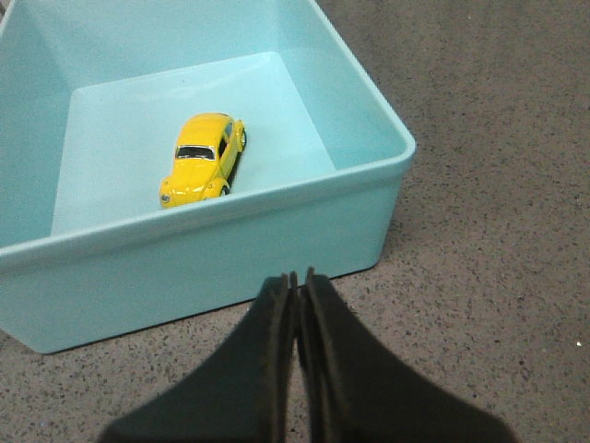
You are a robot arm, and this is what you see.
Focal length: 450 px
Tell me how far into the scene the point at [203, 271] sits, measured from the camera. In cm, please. 24.6
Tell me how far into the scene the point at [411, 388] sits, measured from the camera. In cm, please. 6.8
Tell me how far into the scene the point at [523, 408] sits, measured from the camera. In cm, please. 23.4
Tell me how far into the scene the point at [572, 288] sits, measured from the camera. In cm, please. 27.9
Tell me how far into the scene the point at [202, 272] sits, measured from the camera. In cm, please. 24.7
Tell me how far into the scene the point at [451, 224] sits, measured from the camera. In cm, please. 32.0
